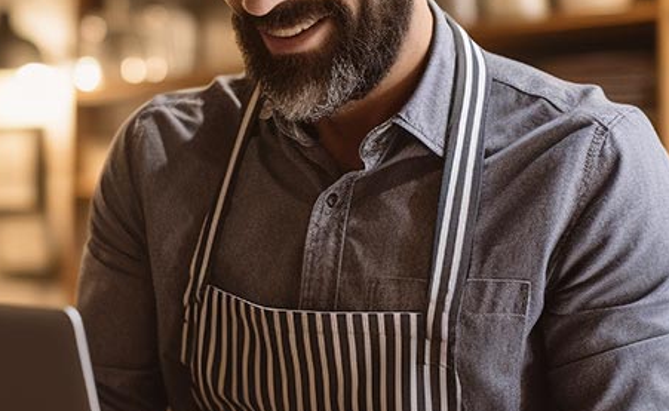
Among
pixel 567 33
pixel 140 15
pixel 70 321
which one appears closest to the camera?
pixel 70 321

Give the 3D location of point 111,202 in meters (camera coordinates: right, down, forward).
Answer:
(-0.25, 0.00, 1.68)

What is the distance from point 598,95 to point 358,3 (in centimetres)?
26

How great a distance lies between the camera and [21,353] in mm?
971

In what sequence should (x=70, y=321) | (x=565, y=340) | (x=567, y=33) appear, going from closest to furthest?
1. (x=70, y=321)
2. (x=565, y=340)
3. (x=567, y=33)

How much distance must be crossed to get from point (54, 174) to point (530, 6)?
2.15 meters

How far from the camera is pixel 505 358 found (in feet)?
4.68

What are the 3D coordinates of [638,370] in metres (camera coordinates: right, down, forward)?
(0.27, 0.15, 1.37)

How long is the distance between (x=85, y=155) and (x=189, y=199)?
3500 mm

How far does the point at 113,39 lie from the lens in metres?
4.81

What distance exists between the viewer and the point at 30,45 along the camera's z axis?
200 inches

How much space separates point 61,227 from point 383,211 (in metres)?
3.91

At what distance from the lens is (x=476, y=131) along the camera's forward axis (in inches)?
58.6

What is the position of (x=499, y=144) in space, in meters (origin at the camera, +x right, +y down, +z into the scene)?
(0.16, -0.06, 1.50)

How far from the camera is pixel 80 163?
495 centimetres

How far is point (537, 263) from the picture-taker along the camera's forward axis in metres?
1.42

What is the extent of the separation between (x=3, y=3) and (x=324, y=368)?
171 inches

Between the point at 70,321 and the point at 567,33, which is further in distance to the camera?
the point at 567,33

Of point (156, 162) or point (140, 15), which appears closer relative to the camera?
point (156, 162)

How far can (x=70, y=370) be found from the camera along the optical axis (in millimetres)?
956

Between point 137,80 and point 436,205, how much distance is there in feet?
11.0

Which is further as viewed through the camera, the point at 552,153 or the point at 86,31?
the point at 86,31

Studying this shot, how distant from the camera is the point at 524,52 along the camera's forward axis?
407 cm
